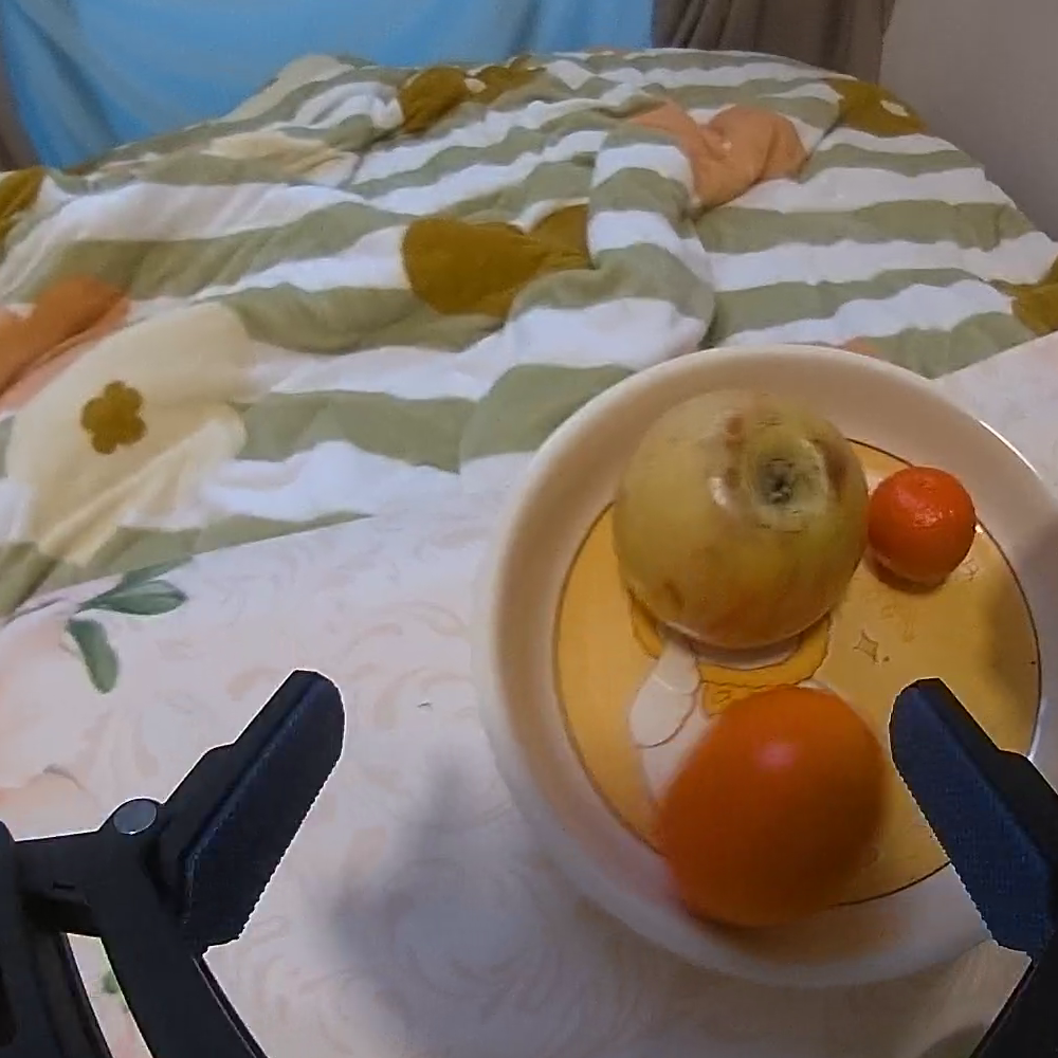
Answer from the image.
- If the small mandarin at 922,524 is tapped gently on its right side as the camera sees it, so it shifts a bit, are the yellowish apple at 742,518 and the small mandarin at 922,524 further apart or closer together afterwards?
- Closer together
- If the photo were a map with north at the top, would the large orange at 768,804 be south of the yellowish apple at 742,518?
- Yes
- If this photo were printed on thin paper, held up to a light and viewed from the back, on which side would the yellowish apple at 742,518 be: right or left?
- Left
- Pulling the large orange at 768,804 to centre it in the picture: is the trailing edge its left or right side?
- Right
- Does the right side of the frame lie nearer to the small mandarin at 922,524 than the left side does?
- Yes
